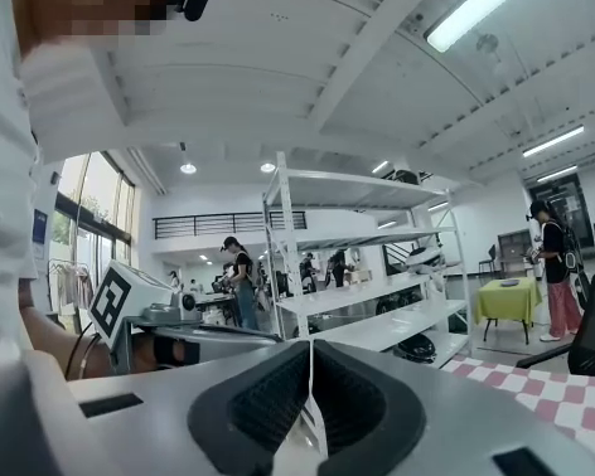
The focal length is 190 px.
Depth comparison of pixel column 193, row 197 and pixel column 392, row 305: the farther is pixel column 193, row 197.
Between pixel column 402, row 163 and pixel column 290, row 229, the one that comes first in depth is pixel column 290, row 229.
The camera sees pixel column 144, row 323 at a depth of 0.14 metres.
Between pixel column 353, row 195 and pixel column 410, row 302, the one that lies farther from the camera is pixel column 410, row 302.
A string stretched from pixel column 402, row 163 to pixel column 392, row 305 would measure 2.01 metres.
The straight-line distance between pixel column 290, row 229 and pixel column 410, row 302 is 2.04 metres.
